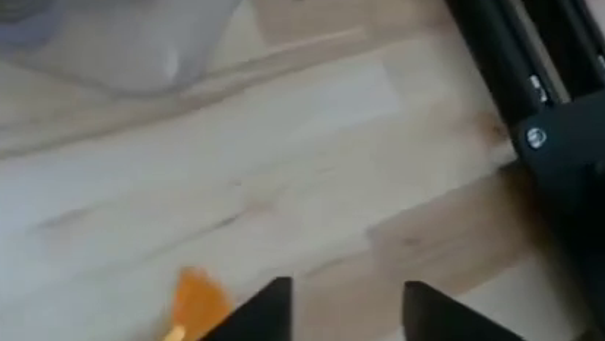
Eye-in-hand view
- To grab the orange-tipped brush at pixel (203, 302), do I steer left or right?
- Confirmed: left.
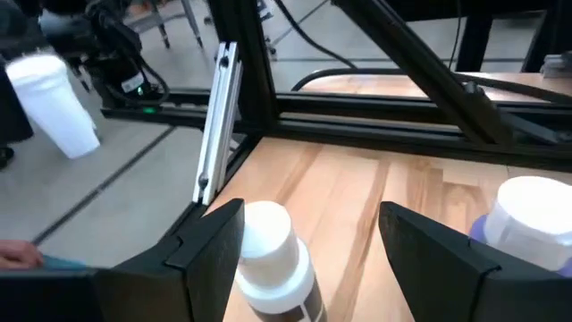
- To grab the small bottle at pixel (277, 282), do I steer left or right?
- Confirmed: left.
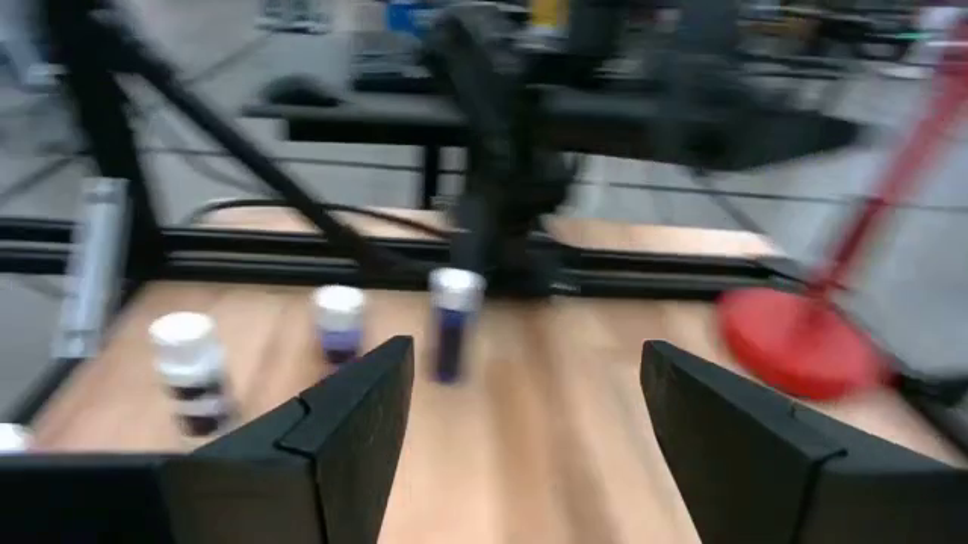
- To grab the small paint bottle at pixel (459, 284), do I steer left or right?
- Confirmed: left.
